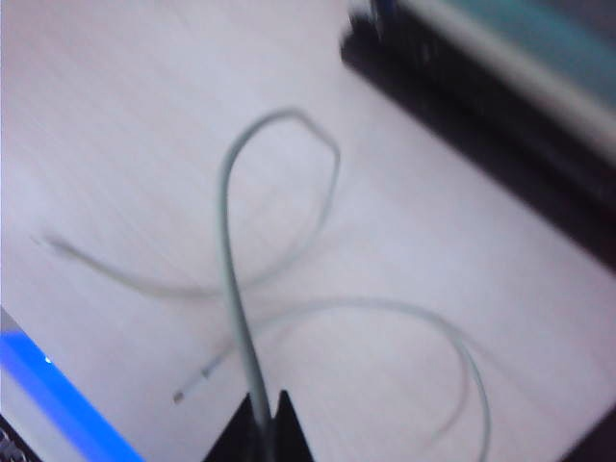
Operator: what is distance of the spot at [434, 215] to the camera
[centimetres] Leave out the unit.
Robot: 31.8
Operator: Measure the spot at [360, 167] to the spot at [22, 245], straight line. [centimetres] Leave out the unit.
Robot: 28.6
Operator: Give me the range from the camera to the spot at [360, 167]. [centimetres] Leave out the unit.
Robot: 33.2
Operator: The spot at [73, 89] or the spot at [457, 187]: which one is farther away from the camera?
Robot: spot at [73, 89]
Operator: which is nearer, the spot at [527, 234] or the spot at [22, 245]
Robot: spot at [527, 234]
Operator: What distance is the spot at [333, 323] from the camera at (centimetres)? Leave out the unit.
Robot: 31.8
